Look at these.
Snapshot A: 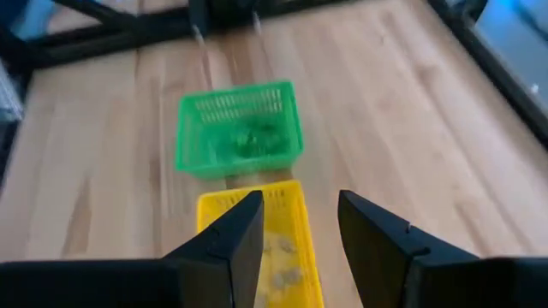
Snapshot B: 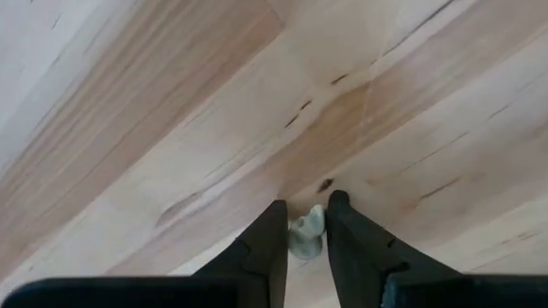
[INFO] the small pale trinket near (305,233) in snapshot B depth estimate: 10.1 cm
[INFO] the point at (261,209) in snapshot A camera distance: 9.1 cm
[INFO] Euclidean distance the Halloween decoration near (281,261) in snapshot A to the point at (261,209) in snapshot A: 24.6 cm
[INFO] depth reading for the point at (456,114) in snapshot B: 8.4 cm
